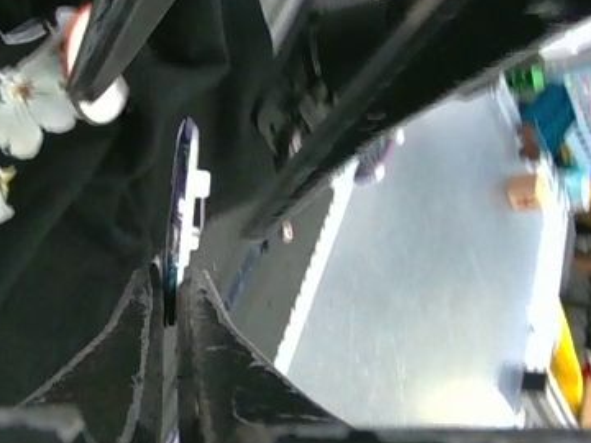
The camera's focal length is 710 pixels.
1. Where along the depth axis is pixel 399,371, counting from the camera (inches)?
22.2 inches, roughly.
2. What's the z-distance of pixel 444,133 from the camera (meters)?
Around 0.677 meters.
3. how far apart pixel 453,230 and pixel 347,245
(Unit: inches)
It's about 7.7 inches.
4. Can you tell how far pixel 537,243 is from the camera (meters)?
Close to 0.887 meters.
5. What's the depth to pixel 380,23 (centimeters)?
It's roughly 44.8 centimeters from the lens.
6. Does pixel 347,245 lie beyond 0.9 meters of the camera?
no
